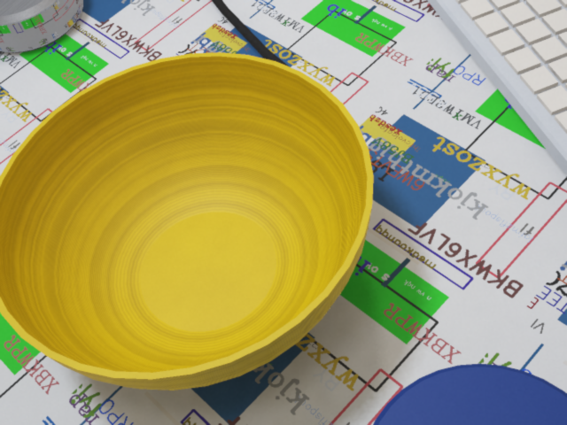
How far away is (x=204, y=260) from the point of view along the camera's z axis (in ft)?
1.452

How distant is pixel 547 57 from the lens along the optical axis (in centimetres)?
47.6

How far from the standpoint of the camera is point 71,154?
1.440 feet

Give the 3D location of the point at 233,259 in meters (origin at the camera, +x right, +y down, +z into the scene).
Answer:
(-0.029, 0.027, 0.440)

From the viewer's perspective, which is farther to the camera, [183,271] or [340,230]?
[183,271]

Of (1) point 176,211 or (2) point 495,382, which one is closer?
(2) point 495,382

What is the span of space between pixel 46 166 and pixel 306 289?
0.526 feet

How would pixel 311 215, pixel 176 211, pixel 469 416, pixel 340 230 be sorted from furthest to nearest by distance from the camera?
pixel 176 211 > pixel 311 215 > pixel 340 230 > pixel 469 416

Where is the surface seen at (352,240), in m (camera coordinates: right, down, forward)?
(0.035, 0.014, 0.388)

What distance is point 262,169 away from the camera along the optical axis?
1.500ft

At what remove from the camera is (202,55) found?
1.423 ft

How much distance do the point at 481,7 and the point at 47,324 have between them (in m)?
0.339

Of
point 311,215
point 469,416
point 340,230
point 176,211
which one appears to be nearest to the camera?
point 469,416

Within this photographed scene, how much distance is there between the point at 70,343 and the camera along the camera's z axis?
38.3cm

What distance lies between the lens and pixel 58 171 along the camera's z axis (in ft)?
1.425

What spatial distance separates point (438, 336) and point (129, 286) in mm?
174

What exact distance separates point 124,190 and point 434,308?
0.193m

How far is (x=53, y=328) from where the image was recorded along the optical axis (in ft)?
1.265

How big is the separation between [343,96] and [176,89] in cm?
11.7

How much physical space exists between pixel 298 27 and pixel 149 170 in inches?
6.54

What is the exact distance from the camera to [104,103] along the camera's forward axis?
0.440 meters

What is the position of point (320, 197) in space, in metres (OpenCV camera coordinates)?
(0.021, -0.009, 0.430)

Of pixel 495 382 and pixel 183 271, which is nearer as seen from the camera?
pixel 495 382
